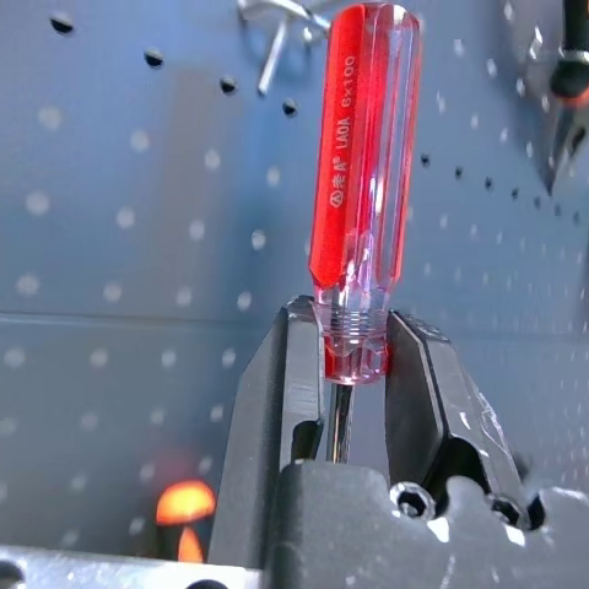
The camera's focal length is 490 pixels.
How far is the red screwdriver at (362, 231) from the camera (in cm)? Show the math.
Actual span ≈ 3.2 cm
Edge pixels: (313, 227), (403, 235)
Span in pixels = sqrt((403 - 313)^2 + (235 - 227)^2) = 90 px
Distance = focal length * actual span / span in pixels = 490 * 3.2 / 90 = 17.4 cm
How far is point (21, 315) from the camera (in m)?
0.14
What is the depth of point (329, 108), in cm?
17.3
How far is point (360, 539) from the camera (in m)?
0.08
